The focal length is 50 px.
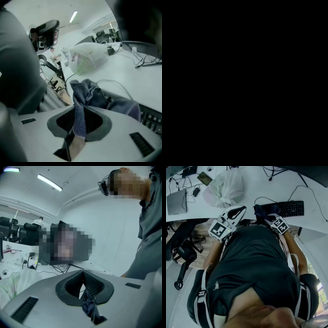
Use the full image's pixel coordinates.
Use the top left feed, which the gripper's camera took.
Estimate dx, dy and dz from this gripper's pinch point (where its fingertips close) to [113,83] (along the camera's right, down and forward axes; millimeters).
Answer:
(146, -44, 75)

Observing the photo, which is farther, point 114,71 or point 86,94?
point 114,71

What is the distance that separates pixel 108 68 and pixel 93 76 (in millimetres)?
108

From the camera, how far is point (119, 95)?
0.135m

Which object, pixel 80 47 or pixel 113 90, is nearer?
pixel 113 90

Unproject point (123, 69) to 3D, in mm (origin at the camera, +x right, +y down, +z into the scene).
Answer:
(227, -60, 199)

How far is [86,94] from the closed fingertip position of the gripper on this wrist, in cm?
3.1

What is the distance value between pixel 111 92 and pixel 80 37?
5299mm

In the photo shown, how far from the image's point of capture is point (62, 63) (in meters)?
1.129

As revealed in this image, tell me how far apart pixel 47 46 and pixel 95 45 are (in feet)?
0.934

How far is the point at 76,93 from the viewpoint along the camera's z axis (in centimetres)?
11.2

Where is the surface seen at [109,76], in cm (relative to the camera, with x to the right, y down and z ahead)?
(14.4, -2.5, 21.8)

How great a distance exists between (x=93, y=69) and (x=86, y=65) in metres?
0.059

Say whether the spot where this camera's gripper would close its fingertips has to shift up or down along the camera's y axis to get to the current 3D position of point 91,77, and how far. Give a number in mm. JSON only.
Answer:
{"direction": "up", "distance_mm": 76}

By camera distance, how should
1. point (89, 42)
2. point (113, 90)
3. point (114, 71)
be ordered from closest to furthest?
point (113, 90)
point (114, 71)
point (89, 42)

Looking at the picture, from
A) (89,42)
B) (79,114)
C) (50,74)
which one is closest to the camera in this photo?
(79,114)

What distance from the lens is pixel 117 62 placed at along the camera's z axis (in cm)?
25.8

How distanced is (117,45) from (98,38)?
121.1cm

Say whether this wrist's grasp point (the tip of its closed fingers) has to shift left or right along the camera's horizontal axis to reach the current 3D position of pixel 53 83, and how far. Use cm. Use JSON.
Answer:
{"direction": "left", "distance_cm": 79.6}

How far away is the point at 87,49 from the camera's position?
0.252 meters

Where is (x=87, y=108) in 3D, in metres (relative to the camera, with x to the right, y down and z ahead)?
(0.014, 0.058, 0.090)

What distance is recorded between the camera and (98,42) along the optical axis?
53.33 inches

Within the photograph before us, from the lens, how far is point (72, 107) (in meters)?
0.095

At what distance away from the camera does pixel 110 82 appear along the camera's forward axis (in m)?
0.192

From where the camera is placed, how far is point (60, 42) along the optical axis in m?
3.181

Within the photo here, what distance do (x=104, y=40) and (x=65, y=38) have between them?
3715 millimetres

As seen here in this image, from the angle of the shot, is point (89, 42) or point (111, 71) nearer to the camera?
point (111, 71)
